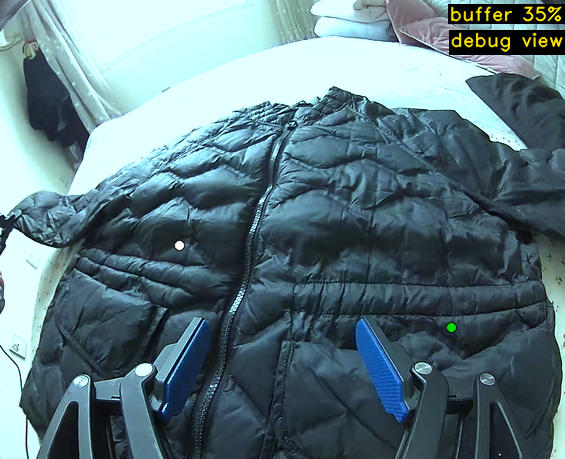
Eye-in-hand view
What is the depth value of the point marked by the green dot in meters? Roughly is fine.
0.14
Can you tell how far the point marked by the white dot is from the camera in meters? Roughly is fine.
0.24
